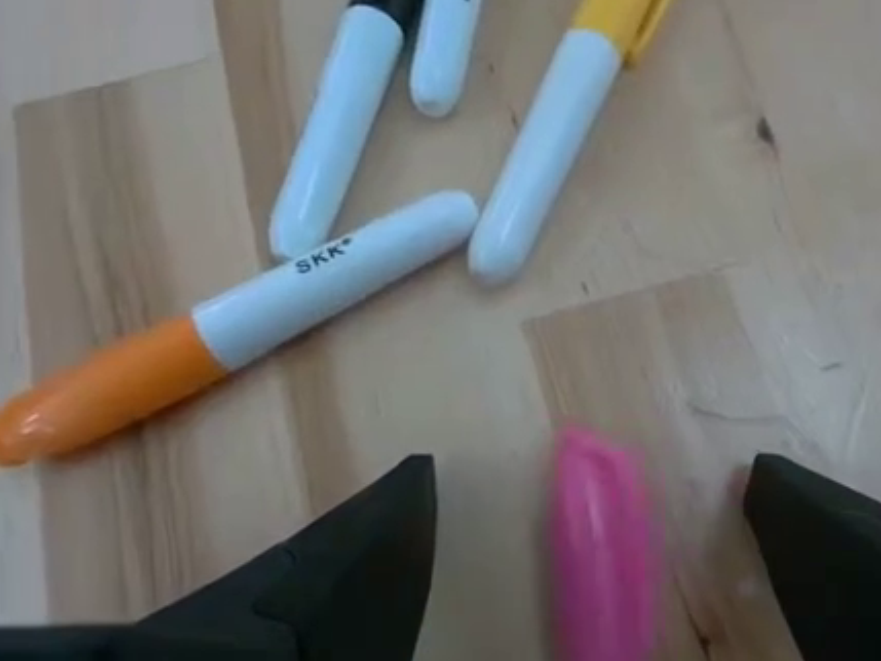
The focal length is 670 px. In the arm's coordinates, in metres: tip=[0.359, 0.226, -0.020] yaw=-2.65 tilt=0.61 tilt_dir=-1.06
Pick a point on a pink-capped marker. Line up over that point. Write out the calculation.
Pink-capped marker: pixel (600, 547)
Going straight down, the gripper lands at: (597, 477)
Offset right in the image ≈ 0.000 m
Offset up in the image ≈ -0.011 m
Image right, in the arm's axes = (cos(yaw), sin(yaw)) = (cos(-2.65), sin(-2.65)) = (-0.882, -0.472)
Image up, in the arm's axes = (-sin(yaw), cos(yaw)) = (0.472, -0.882)
Move = offset right × image right + offset up × image up = 0.000 × (-0.882, -0.472) + (-0.011) × (0.472, -0.882) = (-0.005, 0.010) m
Goal = tip + move = (0.359, 0.226) + (-0.005, 0.010) = (0.354, 0.236) m
Distance to move = √((-0.005)² + 0.010²) = 0.011 m
Lined up already (within 0.02 m)? 0.011 < 0.02, so yes
